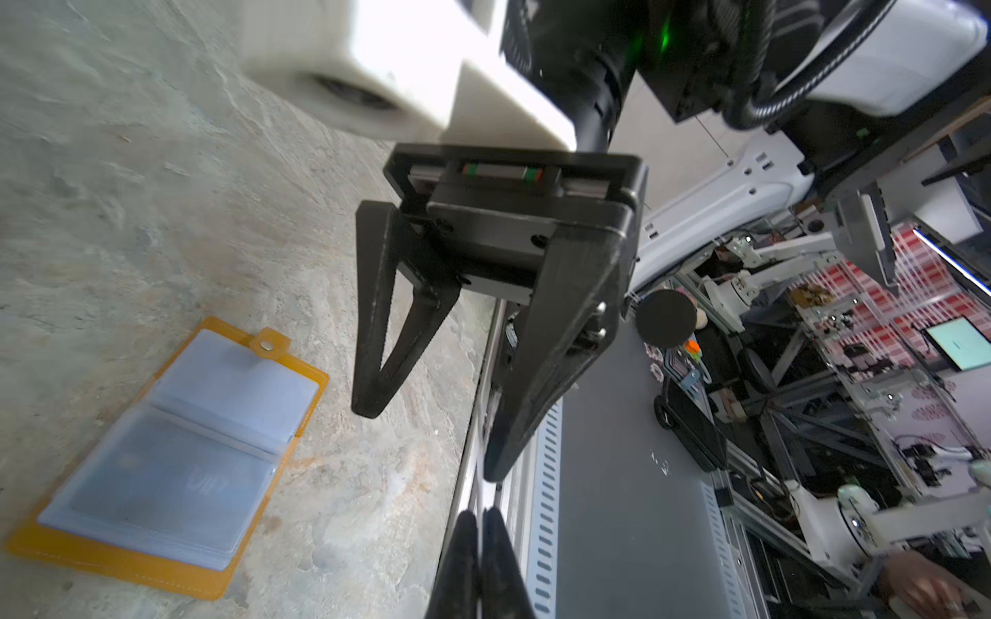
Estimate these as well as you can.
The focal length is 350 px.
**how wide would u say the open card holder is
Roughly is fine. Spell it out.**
Eleven centimetres.

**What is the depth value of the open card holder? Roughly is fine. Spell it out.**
Twenty centimetres.

